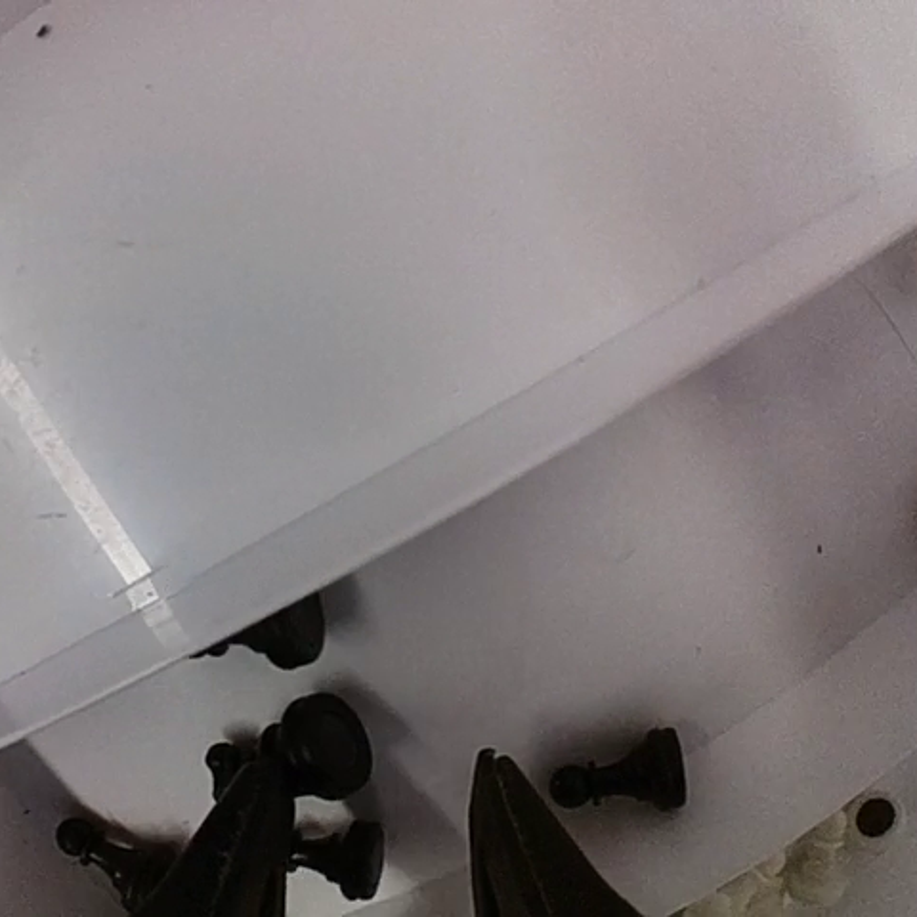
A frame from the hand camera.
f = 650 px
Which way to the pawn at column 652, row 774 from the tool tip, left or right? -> right
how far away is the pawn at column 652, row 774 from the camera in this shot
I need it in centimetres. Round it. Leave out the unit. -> 10
